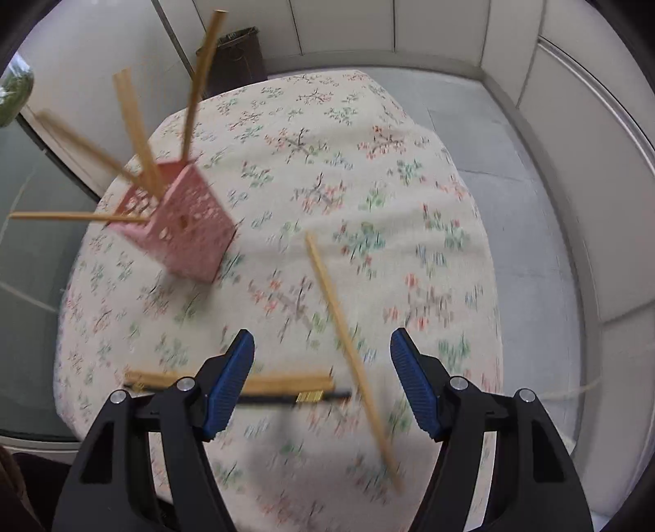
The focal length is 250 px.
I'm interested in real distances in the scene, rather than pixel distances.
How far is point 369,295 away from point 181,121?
48.2 cm

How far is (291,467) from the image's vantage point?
16.4 cm

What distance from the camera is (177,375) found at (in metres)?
0.207

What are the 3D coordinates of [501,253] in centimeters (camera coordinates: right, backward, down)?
(40.9, -47.2, -4.0)

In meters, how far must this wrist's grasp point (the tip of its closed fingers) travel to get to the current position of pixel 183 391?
0.078

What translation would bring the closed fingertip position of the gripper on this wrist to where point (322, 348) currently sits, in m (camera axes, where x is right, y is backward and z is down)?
(-0.002, -0.072, 0.027)

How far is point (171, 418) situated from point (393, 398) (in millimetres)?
168

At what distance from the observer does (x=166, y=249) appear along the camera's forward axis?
17.0cm

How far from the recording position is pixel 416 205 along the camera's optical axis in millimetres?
234

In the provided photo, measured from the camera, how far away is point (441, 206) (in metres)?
0.229

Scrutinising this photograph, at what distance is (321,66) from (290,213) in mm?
1072

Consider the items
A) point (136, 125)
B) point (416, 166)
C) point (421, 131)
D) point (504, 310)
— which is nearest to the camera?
point (136, 125)

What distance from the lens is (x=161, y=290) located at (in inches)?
9.70

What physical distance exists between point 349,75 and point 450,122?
509 mm

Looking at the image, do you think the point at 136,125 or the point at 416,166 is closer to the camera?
the point at 136,125

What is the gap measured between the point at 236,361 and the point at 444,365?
166 millimetres

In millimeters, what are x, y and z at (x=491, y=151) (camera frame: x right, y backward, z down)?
(522, -586, -371)

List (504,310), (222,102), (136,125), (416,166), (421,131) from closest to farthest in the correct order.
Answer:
(136,125) < (416,166) < (421,131) < (222,102) < (504,310)

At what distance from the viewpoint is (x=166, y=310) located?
236 millimetres

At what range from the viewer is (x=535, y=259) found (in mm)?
450

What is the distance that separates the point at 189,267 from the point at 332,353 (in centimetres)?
14.5

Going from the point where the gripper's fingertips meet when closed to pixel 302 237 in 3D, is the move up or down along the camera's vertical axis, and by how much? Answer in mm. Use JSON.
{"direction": "up", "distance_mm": 69}

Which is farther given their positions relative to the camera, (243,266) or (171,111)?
(171,111)

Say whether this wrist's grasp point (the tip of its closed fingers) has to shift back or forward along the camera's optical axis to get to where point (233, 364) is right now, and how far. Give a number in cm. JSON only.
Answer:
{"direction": "back", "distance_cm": 4.1}

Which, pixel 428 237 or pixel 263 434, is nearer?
pixel 263 434

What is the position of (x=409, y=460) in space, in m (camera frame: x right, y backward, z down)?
(0.071, -0.153, 0.155)

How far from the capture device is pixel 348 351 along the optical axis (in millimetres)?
198
